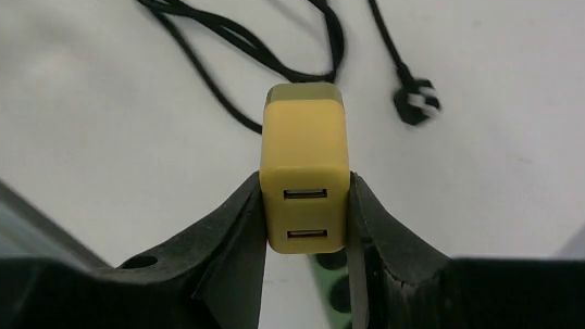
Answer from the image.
In the wrist camera image, which vertical direction is the yellow plug from the green power strip? Reply with down or up.
up
Is the yellow plug wider than 1 cm in width? (yes/no)
yes
to bring the yellow plug to the green power strip, closer to camera or farther from camera?
farther
